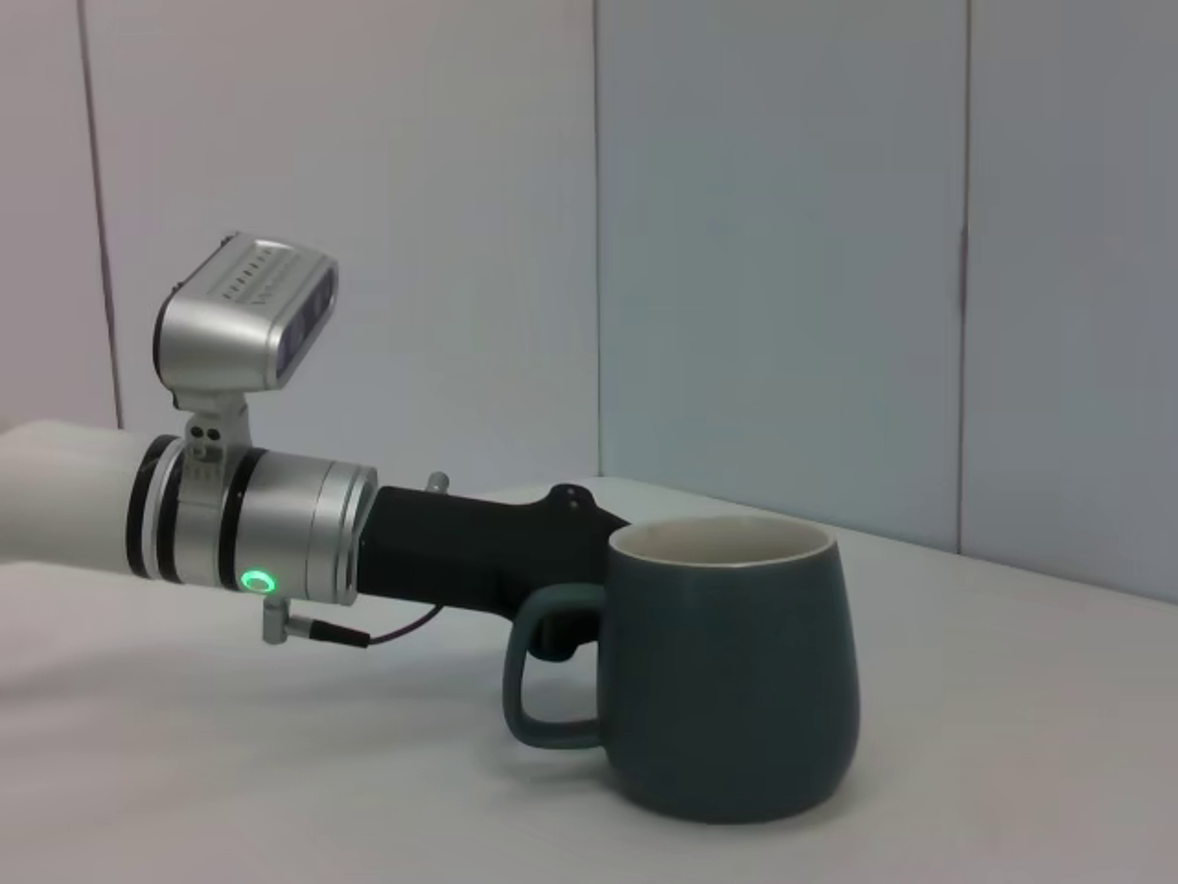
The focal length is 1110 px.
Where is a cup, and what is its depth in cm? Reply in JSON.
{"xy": [726, 722], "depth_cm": 37.3}
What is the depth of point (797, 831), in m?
0.364
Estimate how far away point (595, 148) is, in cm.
96.0
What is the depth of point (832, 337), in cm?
77.8
